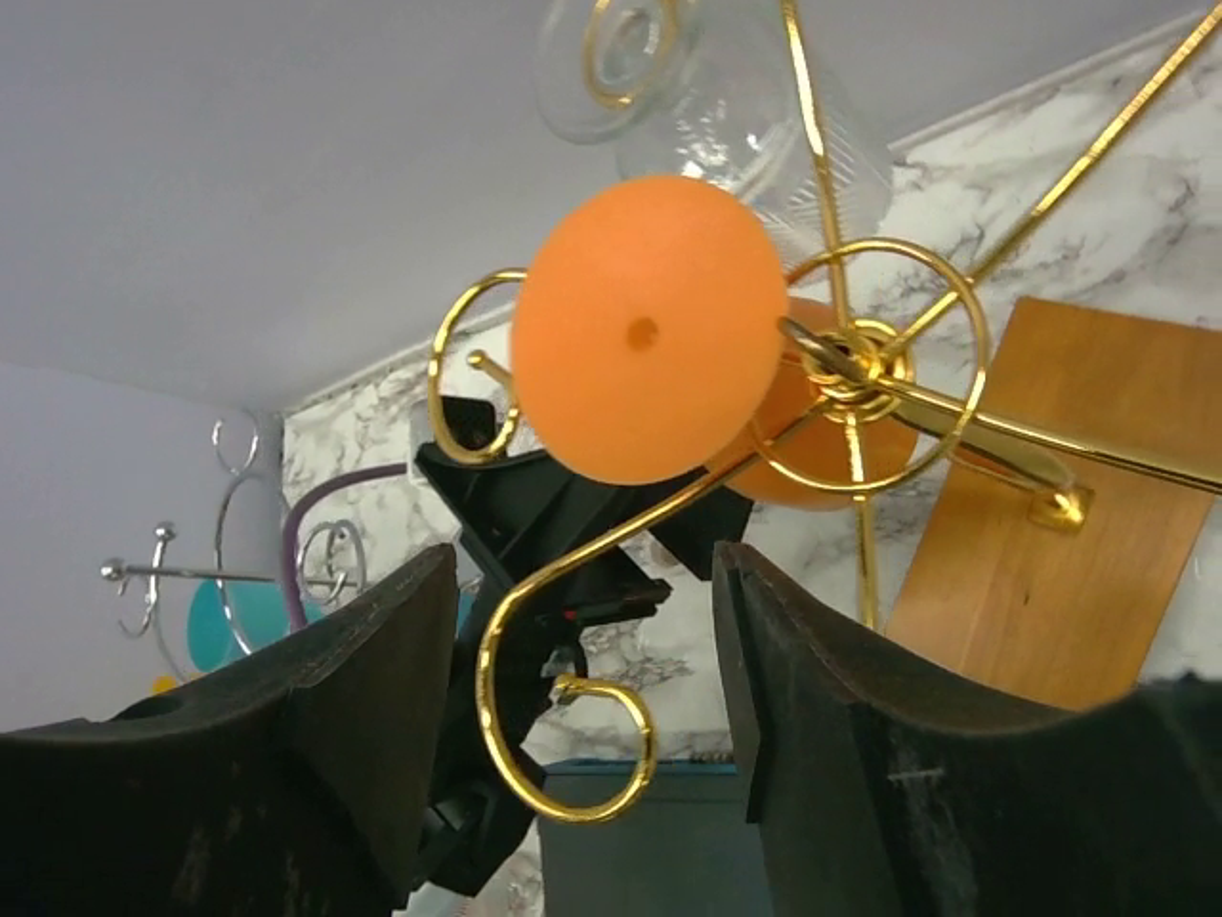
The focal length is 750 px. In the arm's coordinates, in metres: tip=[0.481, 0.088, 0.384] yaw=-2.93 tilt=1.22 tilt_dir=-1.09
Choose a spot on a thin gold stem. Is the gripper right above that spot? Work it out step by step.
Thin gold stem: at (1045, 201)
Going straight down, the gripper lands at: (972, 623)
Gap right in the image ≈ 0.086 m
Gap up in the image ≈ 0.065 m
Image right, in the arm's axes = (cos(yaw), sin(yaw)) = (cos(-2.93), sin(-2.93)) = (-0.978, -0.210)
Image up, in the arm's axes = (-sin(yaw), cos(yaw)) = (0.210, -0.978)
Move = gap right × image right + gap up × image up = 0.086 × (-0.978, -0.210) + 0.065 × (0.210, -0.978) = (-0.070, -0.082) m
Goal = tip + move = (0.481, 0.088) + (-0.070, -0.082) = (0.411, 0.006) m
Distance to move = √((-0.070)² + (-0.082)²) = 0.108 m
Lined up (within 0.02 m)? 0.108 ≥ 0.02, so no
